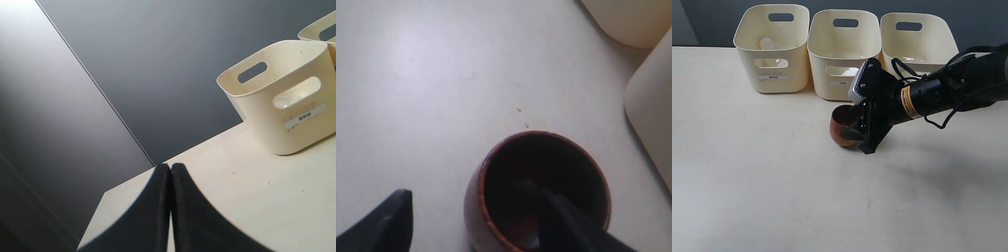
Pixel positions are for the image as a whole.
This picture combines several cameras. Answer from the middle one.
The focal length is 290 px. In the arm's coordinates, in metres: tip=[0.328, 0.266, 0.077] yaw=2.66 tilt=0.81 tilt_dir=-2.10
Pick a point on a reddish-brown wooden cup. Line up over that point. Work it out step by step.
Reddish-brown wooden cup: pixel (495, 237)
Spot straight below the gripper: (474, 220)
Offset right in the image ≈ 0.010 m
Offset up in the image ≈ -0.007 m
Image right, in the arm's axes = (cos(yaw), sin(yaw)) = (cos(2.66), sin(2.66)) = (-0.886, 0.463)
Image up, in the arm's axes = (-sin(yaw), cos(yaw)) = (-0.463, -0.886)
Move = offset right * image right + offset up * image up = 0.010 * (-0.886, 0.463) + (-0.007) * (-0.463, -0.886) = (-0.006, 0.011) m
Target = tip + move = (0.328, 0.266) + (-0.006, 0.011) = (0.322, 0.277) m
Distance to move = sqrt((-0.006)^2 + 0.011^2) = 0.013 m
Already lined up (within 0.02 m)? 0.013 < 0.02, so yes
